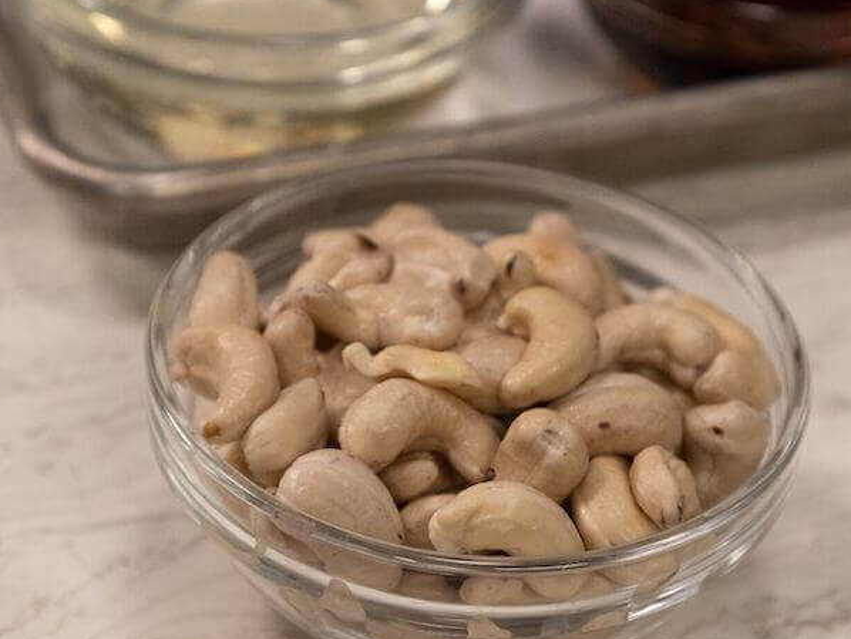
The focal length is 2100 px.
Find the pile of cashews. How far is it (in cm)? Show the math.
Pixel: (474, 396)
Endpoints: (175, 362), (764, 430)
Size in the image = √((764 - 175)² + (430 - 362)²) = 593 px
Actual size ≈ 9.7 cm
Depth = focal length × actual size / size in the image = 2100 × 9.7 / 593 = 34.4 cm
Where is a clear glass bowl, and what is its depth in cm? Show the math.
Pixel: (431, 577)
Endpoints: (152, 434), (796, 440)
Size in the image = √((796 - 152)² + (440 - 434)²) = 644 px
Actual size ≈ 10.2 cm
Depth = focal length × actual size / size in the image = 2100 × 10.2 / 644 = 33.3 cm
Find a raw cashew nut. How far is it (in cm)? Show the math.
Pixel: (383, 313)
Endpoints: (289, 300), (461, 323)
Size in the image = √((461 - 289)² + (323 - 300)²) = 174 px
Actual size ≈ 2.9 cm
Depth = focal length × actual size / size in the image = 2100 × 2.9 / 174 = 35.0 cm
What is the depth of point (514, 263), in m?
0.360
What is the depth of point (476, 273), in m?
0.357
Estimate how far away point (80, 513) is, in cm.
37.5
